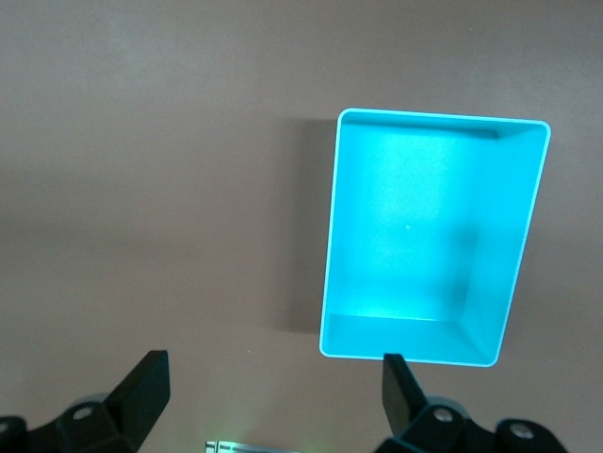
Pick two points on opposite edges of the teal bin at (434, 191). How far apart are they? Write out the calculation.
Physical span ≈ 25.2 cm
Opposite edges: (329, 230), (523, 246)
Span in the image = √((523 − 329)² + (246 − 230)²) = 195 px
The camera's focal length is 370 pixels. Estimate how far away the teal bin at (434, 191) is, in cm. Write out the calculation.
Distance from the camera = focal length × physical span / span in the image = 370 × 25.2 / 195 = 47.8 cm
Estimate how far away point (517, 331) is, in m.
0.585
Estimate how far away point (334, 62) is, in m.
0.490
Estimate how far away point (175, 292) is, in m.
0.586
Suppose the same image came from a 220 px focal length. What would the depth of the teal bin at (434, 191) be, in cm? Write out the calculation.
Distance from the camera = focal length × physical span / span in the image = 220 × 25.2 / 195 = 28.4 cm
